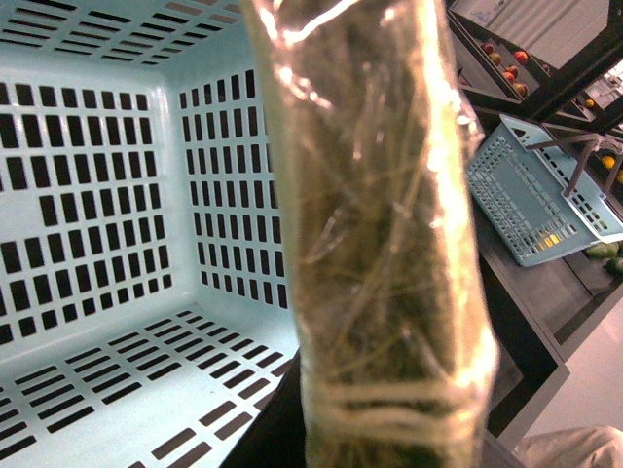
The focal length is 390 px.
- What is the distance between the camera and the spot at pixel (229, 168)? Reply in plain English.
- In this image, the depth of the spot at pixel (229, 168) is roughly 11.6 inches.
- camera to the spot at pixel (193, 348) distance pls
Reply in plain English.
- The photo places the spot at pixel (193, 348) at a depth of 11.4 inches.
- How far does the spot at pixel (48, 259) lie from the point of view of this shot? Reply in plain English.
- The spot at pixel (48, 259) appears at a camera distance of 10.4 inches.
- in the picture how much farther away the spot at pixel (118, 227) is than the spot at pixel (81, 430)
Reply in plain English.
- Depth-wise, the spot at pixel (118, 227) exceeds the spot at pixel (81, 430) by 3.0 inches.
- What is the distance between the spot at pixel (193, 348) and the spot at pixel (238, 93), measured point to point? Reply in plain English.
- The distance of the spot at pixel (193, 348) from the spot at pixel (238, 93) is about 7.4 inches.
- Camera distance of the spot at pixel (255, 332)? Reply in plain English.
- The spot at pixel (255, 332) lies at roughly 11.9 inches from the camera.
